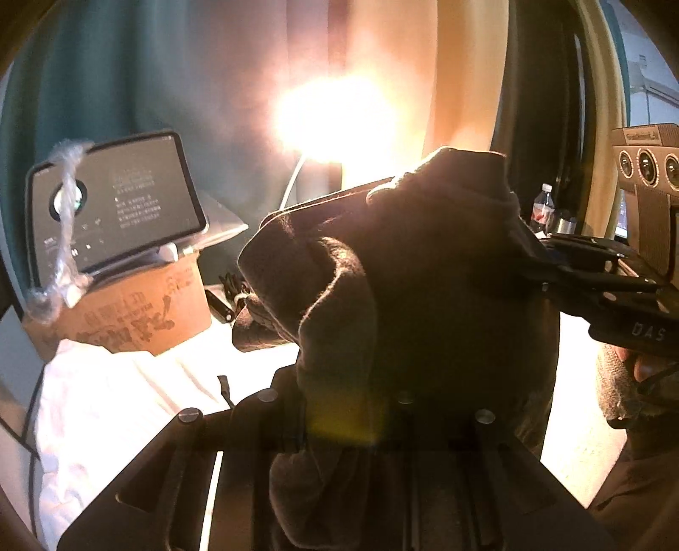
Give me the depth of the spot at 540,146. Give it in millimeters.
Answer: The camera sees the spot at 540,146 at a depth of 779mm.
For the spot at 342,407 and the spot at 147,109, whose distance to the camera is larger?
Answer: Between the spot at 342,407 and the spot at 147,109, the one lying at greater depth is the spot at 147,109.
how far away is the spot at 399,264 from the camera in this shot
Give it in millimeters.
Answer: Relative to the camera, the spot at 399,264 sits at a depth of 96mm.
what is distance of the spot at 295,184 to the camera
Give it in millimeters.
Answer: The depth at the spot at 295,184 is 408mm.
Find the real distance, not the image one, between the spot at 399,264 and the spot at 342,407. Give it in millimeters.
Answer: The straight-line distance between the spot at 399,264 and the spot at 342,407 is 55mm.
Depth reading at the spot at 278,70? Give it in millimeters.
Answer: The distance between the lens and the spot at 278,70 is 264mm.
Need depth of the spot at 260,240 from the camera. Give it in millimeters.
Answer: Measured from the camera, the spot at 260,240 is 102mm away.
